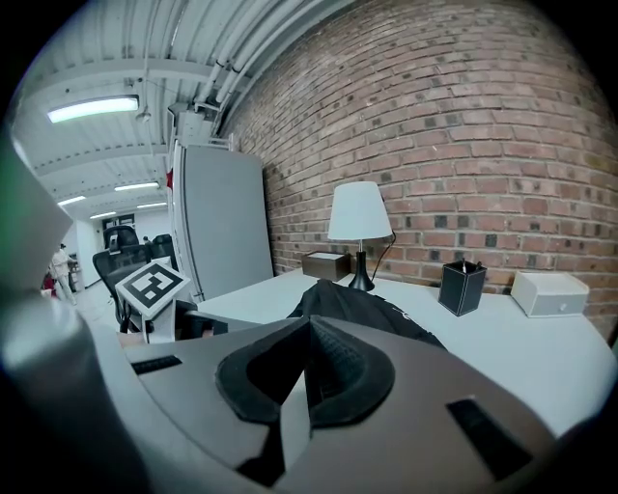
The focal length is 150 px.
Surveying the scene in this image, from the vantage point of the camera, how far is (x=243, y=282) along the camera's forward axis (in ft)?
2.911

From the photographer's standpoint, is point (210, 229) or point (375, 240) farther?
point (210, 229)

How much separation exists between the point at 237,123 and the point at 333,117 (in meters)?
1.455

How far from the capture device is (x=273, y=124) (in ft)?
2.860

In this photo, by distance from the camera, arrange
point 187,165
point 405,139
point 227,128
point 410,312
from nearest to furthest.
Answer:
1. point 410,312
2. point 405,139
3. point 187,165
4. point 227,128

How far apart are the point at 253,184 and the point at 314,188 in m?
0.441

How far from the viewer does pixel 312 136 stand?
679 mm

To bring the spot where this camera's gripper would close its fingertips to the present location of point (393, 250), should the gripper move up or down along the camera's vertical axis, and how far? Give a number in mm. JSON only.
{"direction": "up", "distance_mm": 34}

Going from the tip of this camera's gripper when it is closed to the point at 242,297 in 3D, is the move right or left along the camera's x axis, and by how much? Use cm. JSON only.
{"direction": "left", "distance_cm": 25.6}

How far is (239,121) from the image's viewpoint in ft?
4.065

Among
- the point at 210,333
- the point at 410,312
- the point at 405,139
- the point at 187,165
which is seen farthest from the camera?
the point at 187,165

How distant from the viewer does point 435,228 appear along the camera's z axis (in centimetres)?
41.1

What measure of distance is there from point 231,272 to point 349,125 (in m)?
1.004

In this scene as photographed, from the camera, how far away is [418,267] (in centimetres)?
47.0

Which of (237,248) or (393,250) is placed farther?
(237,248)

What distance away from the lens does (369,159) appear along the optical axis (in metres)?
0.519

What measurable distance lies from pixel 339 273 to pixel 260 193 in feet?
2.456

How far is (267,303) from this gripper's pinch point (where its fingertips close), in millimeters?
417

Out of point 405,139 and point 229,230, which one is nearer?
point 405,139

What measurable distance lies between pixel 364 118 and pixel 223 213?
2.844ft

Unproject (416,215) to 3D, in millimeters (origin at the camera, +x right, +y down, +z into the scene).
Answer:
(378, -107, 447)

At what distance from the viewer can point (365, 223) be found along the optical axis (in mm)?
399

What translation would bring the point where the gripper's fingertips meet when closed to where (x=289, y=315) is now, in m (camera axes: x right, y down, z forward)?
(-0.054, 0.147, 0.287)

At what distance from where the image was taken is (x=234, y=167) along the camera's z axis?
2.573 feet

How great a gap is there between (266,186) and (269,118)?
554 mm

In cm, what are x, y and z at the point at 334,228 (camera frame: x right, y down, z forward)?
(7.7, -5.6, 45.8)

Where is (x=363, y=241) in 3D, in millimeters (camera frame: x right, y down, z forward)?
(231, -17, 611)
